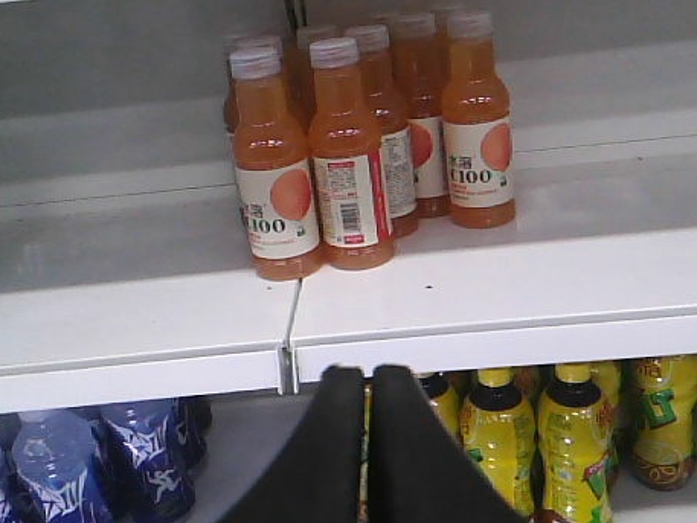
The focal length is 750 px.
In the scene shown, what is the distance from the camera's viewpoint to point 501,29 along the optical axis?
0.805m

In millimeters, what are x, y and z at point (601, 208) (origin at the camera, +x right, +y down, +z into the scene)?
(246, -52, 730)

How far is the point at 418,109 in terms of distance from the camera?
714mm

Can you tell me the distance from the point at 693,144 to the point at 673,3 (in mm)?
156

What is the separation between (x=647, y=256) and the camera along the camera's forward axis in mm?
626

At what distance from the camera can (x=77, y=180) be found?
89.0cm

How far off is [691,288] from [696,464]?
309 millimetres

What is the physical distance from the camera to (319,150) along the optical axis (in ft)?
2.074

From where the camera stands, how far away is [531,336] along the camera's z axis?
0.555 m

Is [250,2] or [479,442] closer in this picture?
[479,442]

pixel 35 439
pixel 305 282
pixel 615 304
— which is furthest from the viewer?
pixel 35 439

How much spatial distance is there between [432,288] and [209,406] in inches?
18.97

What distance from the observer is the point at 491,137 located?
683mm

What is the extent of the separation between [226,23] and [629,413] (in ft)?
1.937

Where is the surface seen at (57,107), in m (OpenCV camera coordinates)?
(-0.329, -0.175, 0.859)

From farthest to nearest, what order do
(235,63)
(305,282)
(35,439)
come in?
1. (35,439)
2. (305,282)
3. (235,63)

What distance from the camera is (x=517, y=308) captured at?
57.7cm

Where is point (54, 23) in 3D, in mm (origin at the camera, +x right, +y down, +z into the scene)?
(-318, -258, 819)

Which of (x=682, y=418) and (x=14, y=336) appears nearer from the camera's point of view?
(x=14, y=336)

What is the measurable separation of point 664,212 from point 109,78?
600mm

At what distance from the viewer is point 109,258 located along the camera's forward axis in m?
0.764

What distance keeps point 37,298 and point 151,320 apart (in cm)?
14.0

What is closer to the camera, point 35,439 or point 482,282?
point 482,282
